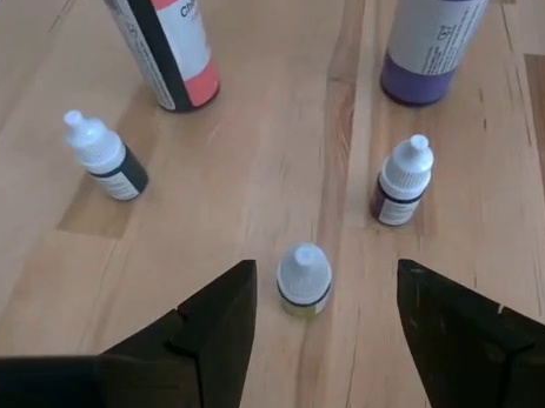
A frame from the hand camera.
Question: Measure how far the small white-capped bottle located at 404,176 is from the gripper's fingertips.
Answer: Around 4.7 cm

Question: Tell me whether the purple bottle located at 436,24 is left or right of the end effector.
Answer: Right

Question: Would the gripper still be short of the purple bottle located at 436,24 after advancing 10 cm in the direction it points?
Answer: No

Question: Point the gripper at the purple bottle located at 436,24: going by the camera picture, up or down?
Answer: Up

